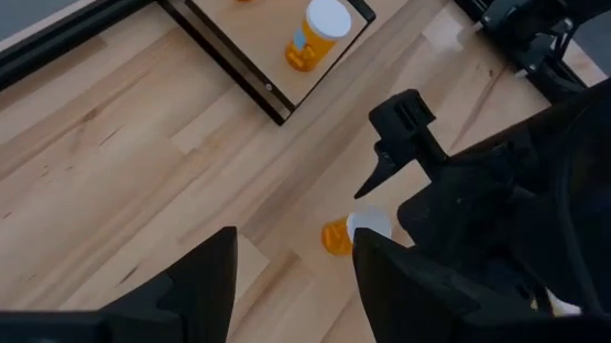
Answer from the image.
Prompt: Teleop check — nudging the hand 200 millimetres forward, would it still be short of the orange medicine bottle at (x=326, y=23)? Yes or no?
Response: yes

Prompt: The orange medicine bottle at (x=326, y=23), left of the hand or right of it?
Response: right

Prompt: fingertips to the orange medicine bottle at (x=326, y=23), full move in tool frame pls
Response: right 42 millimetres, up 84 millimetres, forward 260 millimetres

